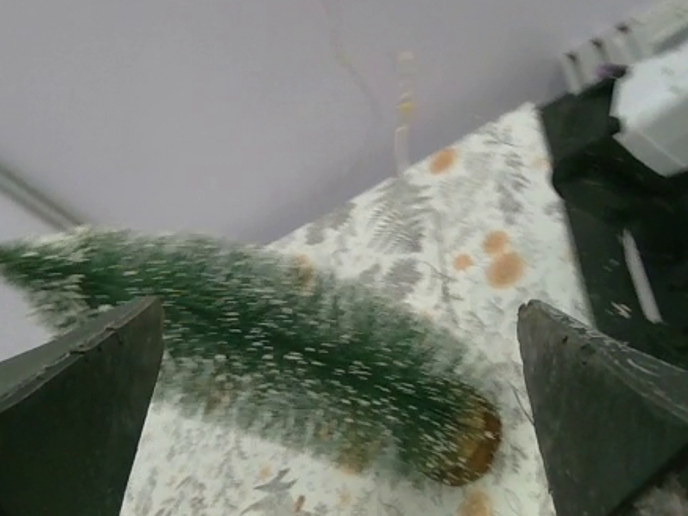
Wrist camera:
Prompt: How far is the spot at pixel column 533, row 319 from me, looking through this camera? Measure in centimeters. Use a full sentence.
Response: In camera coordinates, the spot at pixel column 533, row 319 has a depth of 13.9 cm.

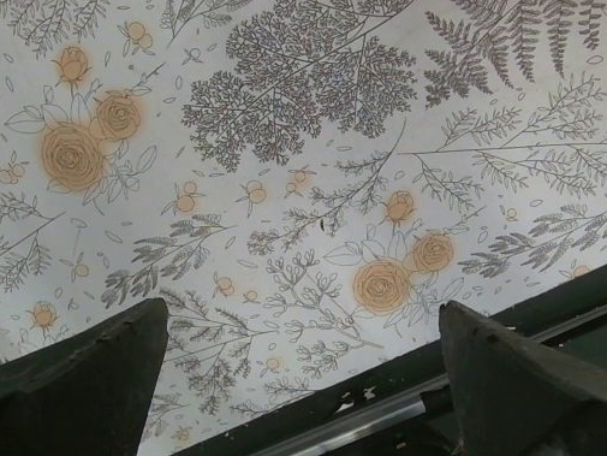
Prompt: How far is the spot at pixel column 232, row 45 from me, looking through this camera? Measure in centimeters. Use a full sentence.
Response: In camera coordinates, the spot at pixel column 232, row 45 has a depth of 28.5 cm.

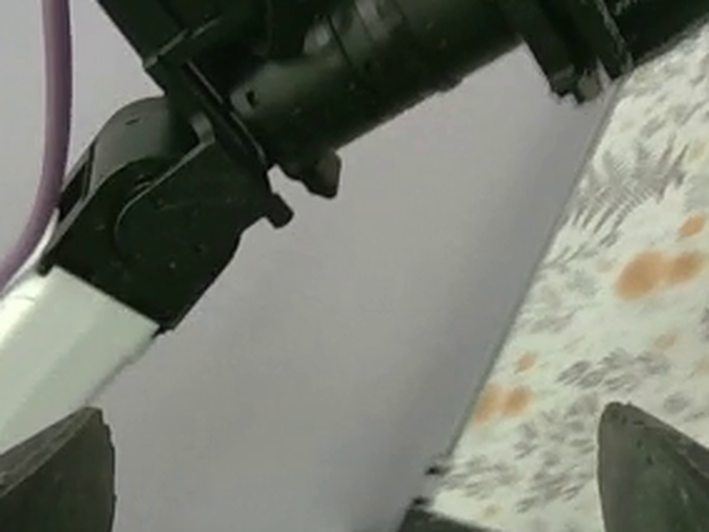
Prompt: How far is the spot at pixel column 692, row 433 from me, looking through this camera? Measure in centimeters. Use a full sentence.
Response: In camera coordinates, the spot at pixel column 692, row 433 has a depth of 64.5 cm.

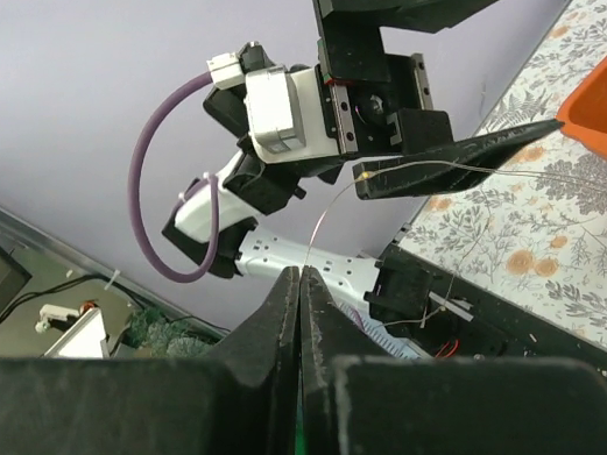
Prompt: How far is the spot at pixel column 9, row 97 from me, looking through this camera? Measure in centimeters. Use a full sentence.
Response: In camera coordinates, the spot at pixel column 9, row 97 has a depth of 67.4 cm.

